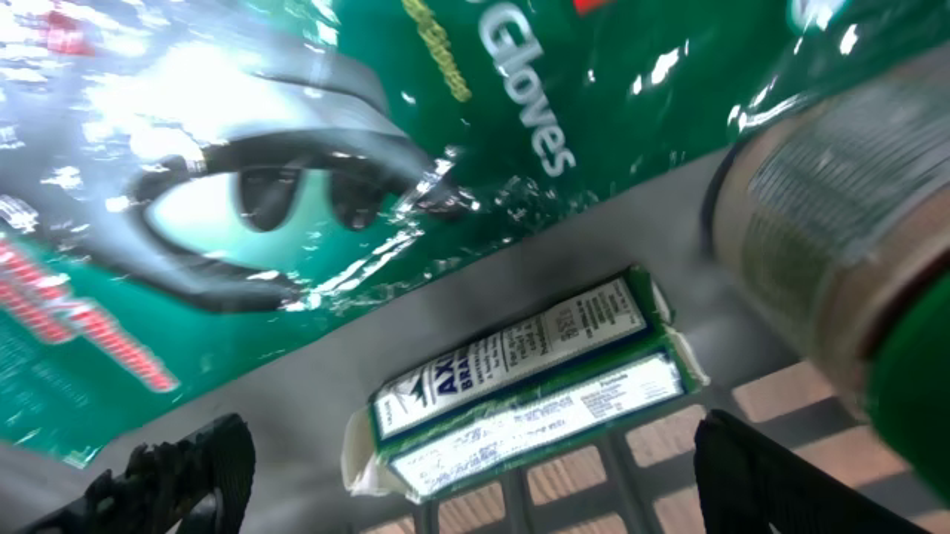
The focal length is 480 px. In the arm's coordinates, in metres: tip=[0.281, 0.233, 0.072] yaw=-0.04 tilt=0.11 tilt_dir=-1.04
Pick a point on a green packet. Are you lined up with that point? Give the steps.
Green packet: at (526, 392)
Spot straight below the gripper: (463, 294)
Offset right in the picture ≈ 0.017 m
Offset up in the picture ≈ -0.017 m
Picture right, in the arm's axes = (cos(yaw), sin(yaw)) = (cos(-0.04), sin(-0.04)) = (0.999, -0.040)
Picture up, in the arm's axes = (-sin(yaw), cos(yaw)) = (0.040, 0.999)
Move = offset right × picture right + offset up × picture up = 0.017 × (0.999, -0.040) + (-0.017) × (0.040, 0.999) = (0.016, -0.018) m
Goal = tip + move = (0.281, 0.233) + (0.016, -0.018) = (0.297, 0.215) m
Distance to move = √(0.016² + (-0.018)²) = 0.024 m
Lined up (within 0.02 m)? 0.024 ≥ 0.02, so no
